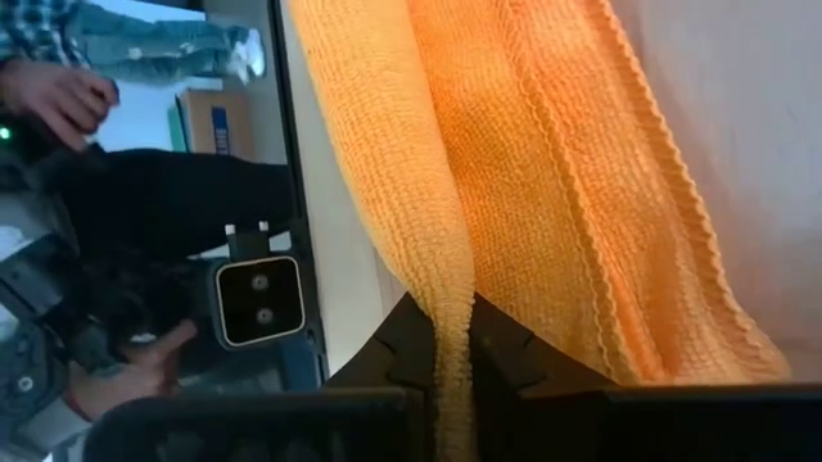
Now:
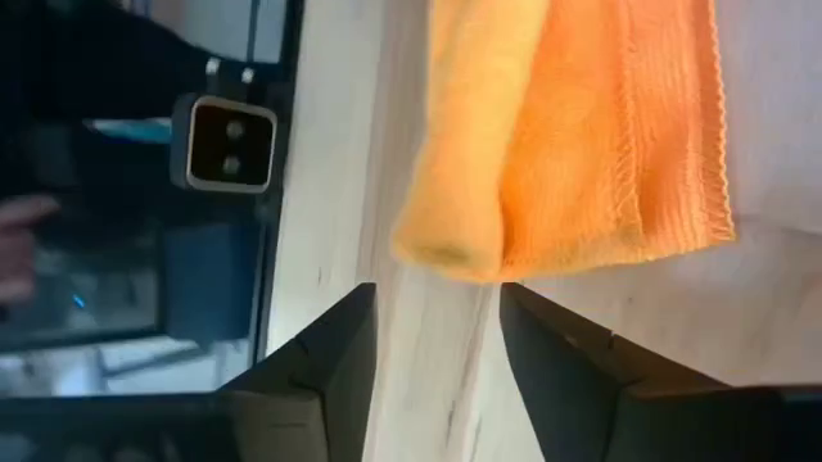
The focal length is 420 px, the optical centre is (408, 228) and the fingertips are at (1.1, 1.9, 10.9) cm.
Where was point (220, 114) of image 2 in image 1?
[243, 272]
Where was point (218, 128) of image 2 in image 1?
[244, 288]
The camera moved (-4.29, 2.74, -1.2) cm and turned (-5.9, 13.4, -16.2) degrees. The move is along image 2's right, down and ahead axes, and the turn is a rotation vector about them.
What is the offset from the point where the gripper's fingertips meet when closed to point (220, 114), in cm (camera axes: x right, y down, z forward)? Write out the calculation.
In image 1: (243, 272)
Lens distortion: small
Without the rotation = (243, 272) rotated by (5.9, -13.4, 16.2) degrees = (116, 163)
Parallax in x = 116 − 220 = -104 px
Pixels from centre = 116 − 408 = -292 px
Depth = (focal length × move right − pixels from centre × move ahead) / parallax = (420 × (-4.29) − (-292) × (-1.2)) / (-104) = (-1801.8 − 350.4) / (-104) = -2152.2 / (-104) = 20.7 cm
Right of the camera = (x − centre x) × depth / focal length = (220 − 408) × 20.7 / 420 = -9.3 cm
Down from the camera = (y − centre y) × depth / focal length = (114 − 228) × 20.7 / 420 = -5.6 cm
Offset = (right, down, depth) − fingertips = (-9.3, -5.6, 20.7) − (1.1, 1.9, 10.9) = (-10.4, -7.5, 9.8) cm
Between the fingers? no
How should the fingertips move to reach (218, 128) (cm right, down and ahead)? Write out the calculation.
In image 1: (244, 288)
Lens distortion: small
Without the rotation = (244, 288) rotated by (5.9, -13.4, 16.2) degrees = (113, 181)
Parallax in x = 113 − 218 = -105 px
Pixels from centre = 113 − 408 = -295 px
Depth = (focal length × move right − pixels from centre × move ahead) / parallax = (420 × (-4.29) − (-295) × (-1.2)) / (-105) = (-1801.8 − 354) / (-105) = -2155.8 / (-105) = 20.5 cm
Right of the camera = (x − centre x) × depth / focal length = (218 − 408) × 20.5 / 420 = -9.3 cm
Down from the camera = (y − centre y) × depth / focal length = (128 − 228) × 20.5 / 420 = -4.9 cm
Offset = (right, down, depth) − fingertips = (-9.3, -4.9, 20.5) − (1.1, 1.9, 10.9) = (-10.4, -6.8, 9.6) cm
Between the fingers? no
